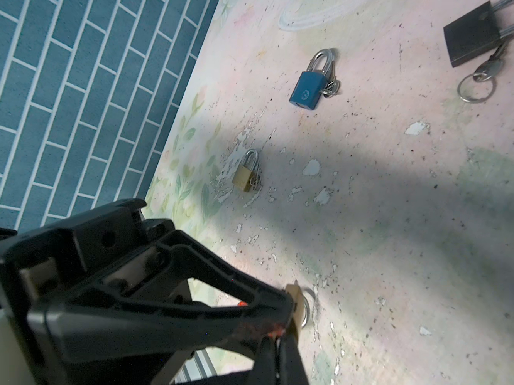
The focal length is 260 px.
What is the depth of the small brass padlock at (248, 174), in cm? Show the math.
Real size ≈ 4.7 cm
Edges: (241, 190), (258, 156)
Apparent size = √((258 - 241)² + (190 - 156)²) = 38 px
Depth = focal length · real size / apparent size = 260 · 4.7 / 38 = 32.2 cm
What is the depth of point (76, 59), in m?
0.546
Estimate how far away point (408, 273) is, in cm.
18.4
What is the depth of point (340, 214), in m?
0.234
